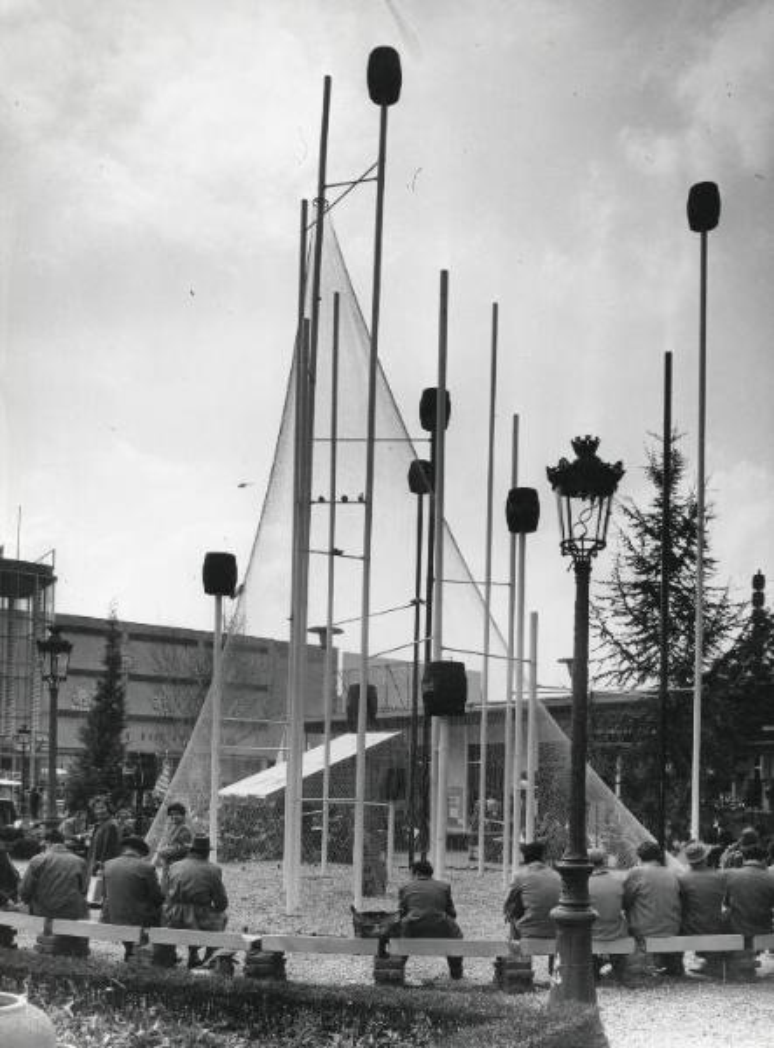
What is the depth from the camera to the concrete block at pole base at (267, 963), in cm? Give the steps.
Edges: (243, 965), (286, 965)
True size across the line of sight ≈ 34.2 cm
Size in pixels = 286 − 243 = 43 px
Focal length ≈ 1510 px
Depth = focal length × true size / size in pixels = 1510 × 34.2 / 43 = 1201.0 cm
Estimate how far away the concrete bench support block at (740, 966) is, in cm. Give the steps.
Edges: (725, 965), (759, 965)
True size across the line of sight ≈ 29.7 cm
Size in pixels = 759 − 725 = 34 px
Depth = focal length × true size / size in pixels = 1510 × 29.7 / 34 = 1319.0 cm
